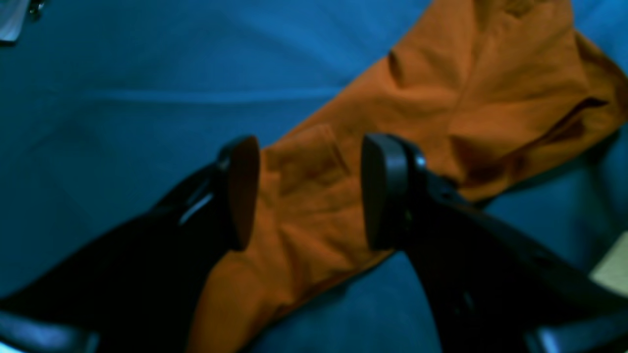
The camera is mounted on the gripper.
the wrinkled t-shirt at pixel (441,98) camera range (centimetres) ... 20.6
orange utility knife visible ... No.
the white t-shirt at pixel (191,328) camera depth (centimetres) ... No white t-shirt visible.
